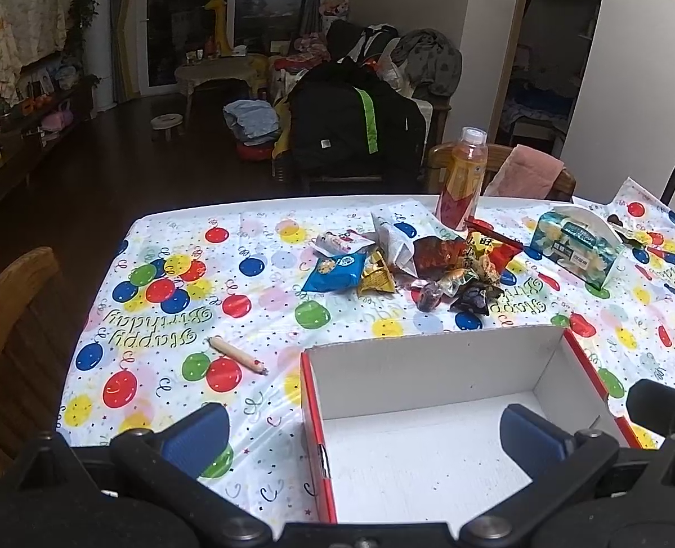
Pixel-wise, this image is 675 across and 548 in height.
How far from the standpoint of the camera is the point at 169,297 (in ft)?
1.85

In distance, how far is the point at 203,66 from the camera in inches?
137.13

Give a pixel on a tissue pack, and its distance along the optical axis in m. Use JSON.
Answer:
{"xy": [575, 246], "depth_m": 0.653}

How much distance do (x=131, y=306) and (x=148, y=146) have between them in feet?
9.67

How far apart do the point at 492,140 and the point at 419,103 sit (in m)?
0.62

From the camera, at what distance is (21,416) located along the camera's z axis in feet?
1.72

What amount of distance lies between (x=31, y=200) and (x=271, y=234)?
2625 mm

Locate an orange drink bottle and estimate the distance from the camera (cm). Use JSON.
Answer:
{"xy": [464, 179], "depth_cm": 69.8}

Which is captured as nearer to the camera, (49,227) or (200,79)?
(49,227)

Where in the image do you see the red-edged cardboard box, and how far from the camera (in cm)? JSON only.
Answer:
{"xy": [432, 371], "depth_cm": 40.9}

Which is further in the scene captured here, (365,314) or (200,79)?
(200,79)

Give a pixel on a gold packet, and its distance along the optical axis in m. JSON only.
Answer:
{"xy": [376, 280], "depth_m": 0.580}

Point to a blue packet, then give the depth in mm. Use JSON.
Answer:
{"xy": [334, 273], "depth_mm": 581}

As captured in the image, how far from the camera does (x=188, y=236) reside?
2.254 feet

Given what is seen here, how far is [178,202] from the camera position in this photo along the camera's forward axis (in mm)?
2260

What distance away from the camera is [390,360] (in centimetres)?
38.8

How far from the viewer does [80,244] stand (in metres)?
1.92

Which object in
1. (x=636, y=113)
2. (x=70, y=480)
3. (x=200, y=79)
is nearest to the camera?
(x=70, y=480)

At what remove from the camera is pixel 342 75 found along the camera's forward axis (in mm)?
2180

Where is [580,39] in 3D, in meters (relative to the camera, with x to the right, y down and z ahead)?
(2.178, -2.251, 2.963)

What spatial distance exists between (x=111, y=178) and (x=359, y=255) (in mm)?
2593

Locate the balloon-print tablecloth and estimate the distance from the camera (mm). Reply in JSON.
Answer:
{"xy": [161, 286], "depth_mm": 583}

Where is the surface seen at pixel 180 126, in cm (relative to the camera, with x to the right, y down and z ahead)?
(-132.5, -125.7, 322.1)
